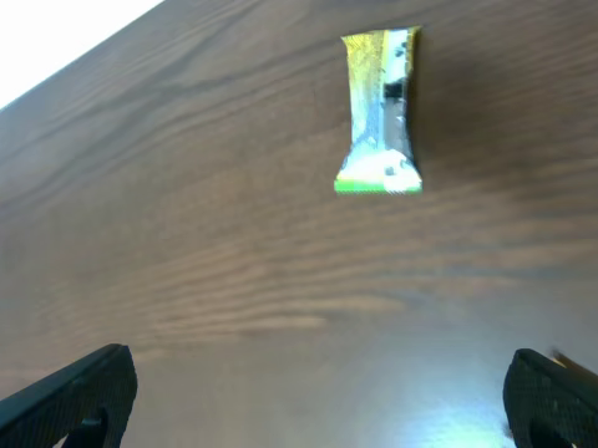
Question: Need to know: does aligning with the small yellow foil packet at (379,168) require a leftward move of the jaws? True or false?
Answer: False.

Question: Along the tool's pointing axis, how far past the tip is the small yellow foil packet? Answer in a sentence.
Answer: Measured along the approach axis, the fingertips are short of the small yellow foil packet by 19.3 centimetres.

